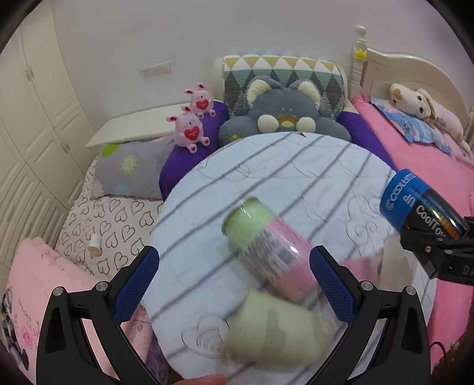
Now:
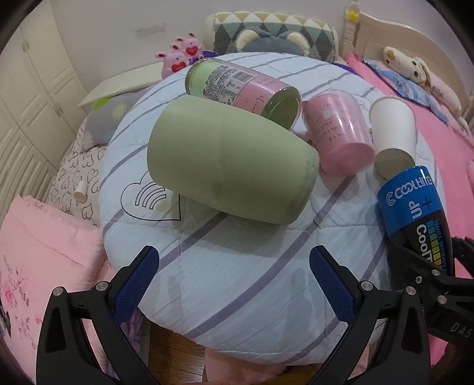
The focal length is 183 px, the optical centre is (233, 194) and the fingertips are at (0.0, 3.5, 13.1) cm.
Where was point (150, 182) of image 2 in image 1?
[206, 329]
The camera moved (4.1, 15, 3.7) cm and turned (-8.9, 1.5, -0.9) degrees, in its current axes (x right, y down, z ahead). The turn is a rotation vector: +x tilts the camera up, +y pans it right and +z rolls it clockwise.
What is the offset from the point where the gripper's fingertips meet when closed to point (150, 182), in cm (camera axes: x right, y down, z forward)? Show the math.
Match in image 1: (206, 329)
Lens distortion: too large to triangulate
Estimated depth ≈ 16.7 cm
Right of the camera ≈ -8.2 cm
Down from the camera ≈ -1.2 cm
From the fingertips = (right, down, depth) − fingertips = (-8.2, -1.2, 16.7) − (0.0, 3.5, 13.1) = (-8.2, -4.7, 3.6) cm
Would the fingertips close on that exact spot? no
